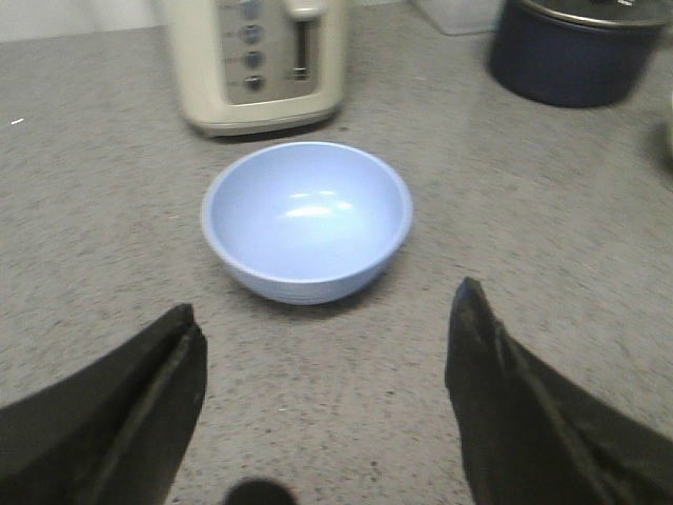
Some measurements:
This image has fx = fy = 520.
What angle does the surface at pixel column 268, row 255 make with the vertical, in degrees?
around 73°

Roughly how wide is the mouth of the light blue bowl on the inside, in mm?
around 129 millimeters

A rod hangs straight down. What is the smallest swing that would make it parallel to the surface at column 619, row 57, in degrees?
around 2°

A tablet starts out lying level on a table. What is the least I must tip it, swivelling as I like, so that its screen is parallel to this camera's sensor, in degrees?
around 42°

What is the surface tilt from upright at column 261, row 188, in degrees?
around 28°

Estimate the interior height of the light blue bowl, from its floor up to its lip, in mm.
around 50 millimeters

